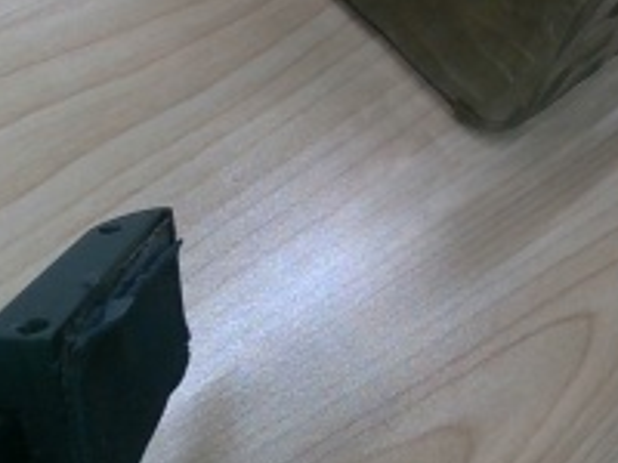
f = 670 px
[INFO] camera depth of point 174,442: 13 cm
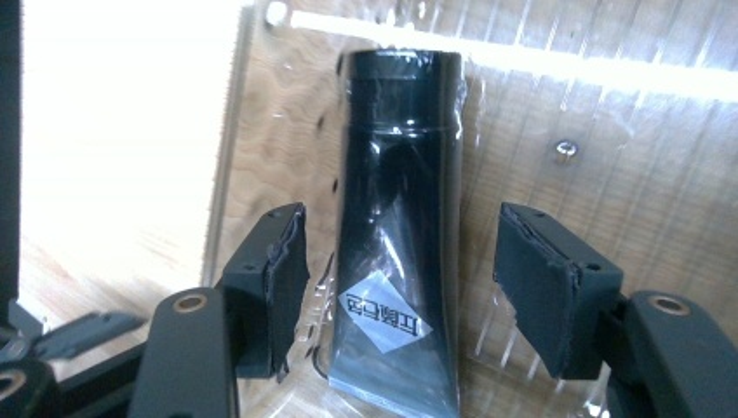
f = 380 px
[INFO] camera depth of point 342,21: 15 cm
